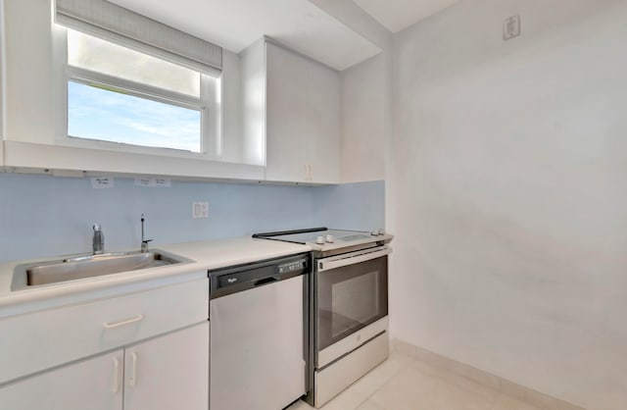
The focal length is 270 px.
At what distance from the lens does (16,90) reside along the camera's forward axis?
4.33ft

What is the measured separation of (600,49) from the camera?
1.44m

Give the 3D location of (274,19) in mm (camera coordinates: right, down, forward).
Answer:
(-248, -1191, 1757)

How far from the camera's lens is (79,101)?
61.2 inches

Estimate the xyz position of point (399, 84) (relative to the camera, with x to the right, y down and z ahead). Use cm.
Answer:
(71, -99, 227)

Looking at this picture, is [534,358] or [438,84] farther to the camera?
[438,84]

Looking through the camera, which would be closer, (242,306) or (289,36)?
(242,306)

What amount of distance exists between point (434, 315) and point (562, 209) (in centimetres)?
108

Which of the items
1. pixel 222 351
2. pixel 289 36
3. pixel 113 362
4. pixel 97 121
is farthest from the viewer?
pixel 289 36

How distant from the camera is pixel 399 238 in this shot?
89.4 inches

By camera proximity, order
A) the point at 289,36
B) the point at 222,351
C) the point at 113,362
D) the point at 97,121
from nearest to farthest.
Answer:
the point at 113,362 → the point at 222,351 → the point at 97,121 → the point at 289,36

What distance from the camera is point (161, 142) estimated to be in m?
1.86

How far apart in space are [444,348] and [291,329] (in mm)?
1215

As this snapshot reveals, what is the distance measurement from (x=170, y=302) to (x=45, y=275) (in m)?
0.67

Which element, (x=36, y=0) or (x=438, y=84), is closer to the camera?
(x=36, y=0)

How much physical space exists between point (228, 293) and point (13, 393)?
0.72 m

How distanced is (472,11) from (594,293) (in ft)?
6.19

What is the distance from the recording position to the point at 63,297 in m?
0.93

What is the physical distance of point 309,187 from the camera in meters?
2.68

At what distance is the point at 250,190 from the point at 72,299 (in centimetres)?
137

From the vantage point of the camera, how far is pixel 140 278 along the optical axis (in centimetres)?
107

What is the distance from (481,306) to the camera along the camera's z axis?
6.05ft

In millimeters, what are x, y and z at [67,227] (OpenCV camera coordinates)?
(-1309, 117, 1455)
